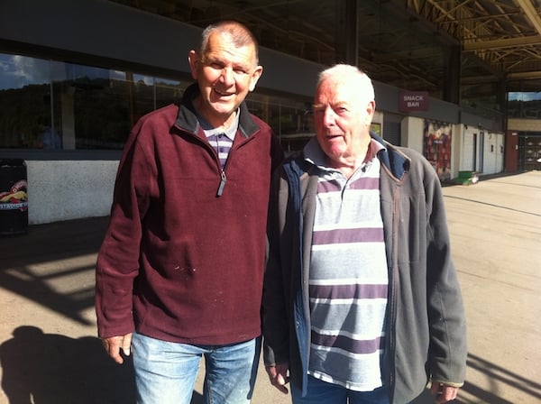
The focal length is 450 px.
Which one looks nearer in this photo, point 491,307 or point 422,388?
point 422,388

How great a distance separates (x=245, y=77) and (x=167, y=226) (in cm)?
65

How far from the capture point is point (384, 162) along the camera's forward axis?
5.74 ft

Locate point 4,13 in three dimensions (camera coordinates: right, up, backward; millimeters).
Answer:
(-3991, 2839, -6789)

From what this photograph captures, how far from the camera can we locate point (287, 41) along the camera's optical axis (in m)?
14.1

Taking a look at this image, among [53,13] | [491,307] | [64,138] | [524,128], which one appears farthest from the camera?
[524,128]

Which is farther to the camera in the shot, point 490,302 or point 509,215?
point 509,215

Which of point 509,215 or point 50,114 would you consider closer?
point 50,114

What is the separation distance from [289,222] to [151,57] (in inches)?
317

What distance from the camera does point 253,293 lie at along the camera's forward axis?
1.82m

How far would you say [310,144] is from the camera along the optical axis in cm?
185

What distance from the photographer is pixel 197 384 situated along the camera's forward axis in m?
3.16

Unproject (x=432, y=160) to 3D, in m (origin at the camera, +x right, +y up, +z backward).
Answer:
(7.70, 1.99, -21.48)

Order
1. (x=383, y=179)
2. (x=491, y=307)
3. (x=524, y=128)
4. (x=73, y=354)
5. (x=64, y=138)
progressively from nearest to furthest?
(x=383, y=179), (x=73, y=354), (x=491, y=307), (x=64, y=138), (x=524, y=128)

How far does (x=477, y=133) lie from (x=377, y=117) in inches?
555

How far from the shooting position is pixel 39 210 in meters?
8.11

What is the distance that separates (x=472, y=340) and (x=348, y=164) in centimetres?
294

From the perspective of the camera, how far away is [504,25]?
74.5 feet

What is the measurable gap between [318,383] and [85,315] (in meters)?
2.94

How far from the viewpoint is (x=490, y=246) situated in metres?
7.61

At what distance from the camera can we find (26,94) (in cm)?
826

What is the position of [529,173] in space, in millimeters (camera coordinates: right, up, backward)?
(17844, 1955, -31094)

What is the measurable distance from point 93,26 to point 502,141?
110 ft
